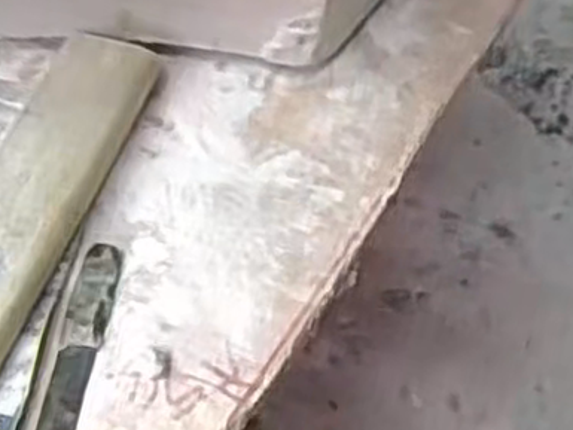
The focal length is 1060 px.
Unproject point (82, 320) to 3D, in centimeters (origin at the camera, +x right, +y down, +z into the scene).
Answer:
(-6.9, 3.6, 35.2)

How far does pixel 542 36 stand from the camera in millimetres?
826

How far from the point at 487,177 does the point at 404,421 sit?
0.198 meters

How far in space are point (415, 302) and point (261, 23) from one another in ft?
1.055

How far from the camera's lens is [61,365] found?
0.343 meters

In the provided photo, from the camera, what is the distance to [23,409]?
13.04 inches

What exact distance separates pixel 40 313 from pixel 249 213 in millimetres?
84

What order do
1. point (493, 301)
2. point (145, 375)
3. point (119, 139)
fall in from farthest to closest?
point (493, 301) → point (119, 139) → point (145, 375)

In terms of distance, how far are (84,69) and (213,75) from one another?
51 millimetres

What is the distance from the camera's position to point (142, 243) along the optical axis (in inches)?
14.77

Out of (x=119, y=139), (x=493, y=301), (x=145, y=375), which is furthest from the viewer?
(x=493, y=301)

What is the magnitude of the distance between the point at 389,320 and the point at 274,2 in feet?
1.066

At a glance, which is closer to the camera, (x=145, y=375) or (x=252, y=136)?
(x=145, y=375)

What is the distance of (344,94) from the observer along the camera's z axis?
42.2 centimetres

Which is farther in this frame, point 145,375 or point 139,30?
point 139,30

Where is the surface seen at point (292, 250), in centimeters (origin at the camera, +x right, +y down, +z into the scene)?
(0.2, 1.3, 37.7)

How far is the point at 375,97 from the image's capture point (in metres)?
0.421

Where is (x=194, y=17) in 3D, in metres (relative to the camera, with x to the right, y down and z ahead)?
(-0.035, -0.074, 0.404)

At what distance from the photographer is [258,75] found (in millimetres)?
423

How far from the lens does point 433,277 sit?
694 mm

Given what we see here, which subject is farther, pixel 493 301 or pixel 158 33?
pixel 493 301

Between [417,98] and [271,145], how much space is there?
0.060m

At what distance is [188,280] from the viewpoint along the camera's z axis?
0.368 m
